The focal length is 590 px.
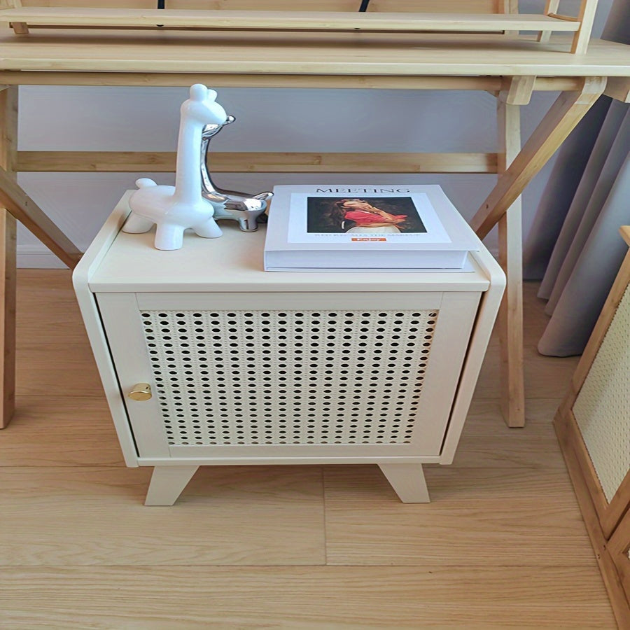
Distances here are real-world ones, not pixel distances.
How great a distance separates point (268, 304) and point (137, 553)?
0.49 m

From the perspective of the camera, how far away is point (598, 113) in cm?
129

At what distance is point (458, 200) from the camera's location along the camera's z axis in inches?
61.3

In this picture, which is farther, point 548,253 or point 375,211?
point 548,253

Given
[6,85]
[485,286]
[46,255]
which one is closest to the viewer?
[485,286]

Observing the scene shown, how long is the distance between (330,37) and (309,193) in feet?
0.85

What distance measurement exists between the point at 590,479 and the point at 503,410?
9.2 inches

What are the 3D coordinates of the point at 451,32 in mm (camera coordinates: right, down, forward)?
(238, -494, 1038)

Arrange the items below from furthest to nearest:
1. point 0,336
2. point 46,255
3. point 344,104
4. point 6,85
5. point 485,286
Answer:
point 46,255, point 344,104, point 0,336, point 6,85, point 485,286

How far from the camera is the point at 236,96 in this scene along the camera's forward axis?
1.36 m

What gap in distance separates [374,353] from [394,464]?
26 cm

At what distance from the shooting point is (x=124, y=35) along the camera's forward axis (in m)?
0.92

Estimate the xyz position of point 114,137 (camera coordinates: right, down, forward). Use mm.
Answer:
(-481, -425, 1423)

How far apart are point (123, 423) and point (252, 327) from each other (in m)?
0.27

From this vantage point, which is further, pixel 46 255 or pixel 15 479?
pixel 46 255

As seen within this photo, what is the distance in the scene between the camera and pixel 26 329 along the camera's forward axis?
56.1 inches

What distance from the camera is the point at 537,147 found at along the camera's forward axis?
95 centimetres

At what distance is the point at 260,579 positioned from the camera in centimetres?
92

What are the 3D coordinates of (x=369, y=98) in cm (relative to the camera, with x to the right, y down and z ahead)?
(13, -50, 137)

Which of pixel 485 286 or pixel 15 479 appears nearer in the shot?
pixel 485 286

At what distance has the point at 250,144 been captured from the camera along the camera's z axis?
4.69 ft

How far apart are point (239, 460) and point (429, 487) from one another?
35 centimetres

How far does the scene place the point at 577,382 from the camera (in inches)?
44.0
